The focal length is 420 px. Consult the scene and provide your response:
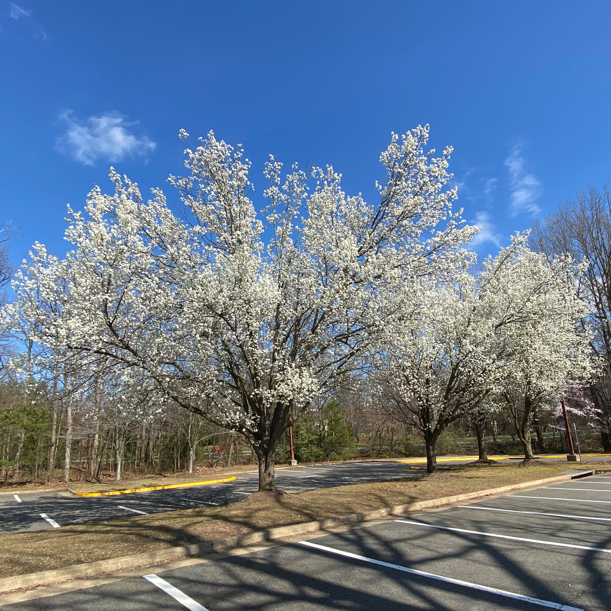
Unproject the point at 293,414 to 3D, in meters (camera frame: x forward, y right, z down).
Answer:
(10.75, -0.30, 2.77)

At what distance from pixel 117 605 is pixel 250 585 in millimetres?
1357

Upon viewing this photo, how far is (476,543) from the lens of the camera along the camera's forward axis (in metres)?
5.95

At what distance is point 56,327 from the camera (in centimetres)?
789

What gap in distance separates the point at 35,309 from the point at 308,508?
6684mm

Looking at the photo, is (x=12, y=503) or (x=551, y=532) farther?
(x=12, y=503)

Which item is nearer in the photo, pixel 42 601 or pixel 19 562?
pixel 42 601

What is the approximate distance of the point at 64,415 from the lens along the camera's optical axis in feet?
72.9

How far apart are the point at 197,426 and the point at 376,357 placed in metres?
15.7

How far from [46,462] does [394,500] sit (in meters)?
23.7

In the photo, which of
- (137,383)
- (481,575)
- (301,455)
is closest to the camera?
(481,575)

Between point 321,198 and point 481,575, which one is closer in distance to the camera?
point 481,575

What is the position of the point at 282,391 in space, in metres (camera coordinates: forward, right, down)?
(8.53, -0.47, 1.73)

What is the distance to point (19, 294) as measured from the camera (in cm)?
814

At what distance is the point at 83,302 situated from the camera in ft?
25.7

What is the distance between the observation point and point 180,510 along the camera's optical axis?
945 centimetres

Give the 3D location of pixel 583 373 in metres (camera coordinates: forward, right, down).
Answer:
(16.91, 11.15, 2.73)

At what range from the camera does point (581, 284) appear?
1015 inches

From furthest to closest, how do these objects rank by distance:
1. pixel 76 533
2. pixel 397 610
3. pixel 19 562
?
pixel 76 533 > pixel 19 562 > pixel 397 610

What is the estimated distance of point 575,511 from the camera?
8109 millimetres

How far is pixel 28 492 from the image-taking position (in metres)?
17.8

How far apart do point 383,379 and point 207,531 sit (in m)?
7.82

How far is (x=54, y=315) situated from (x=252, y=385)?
4.73 metres
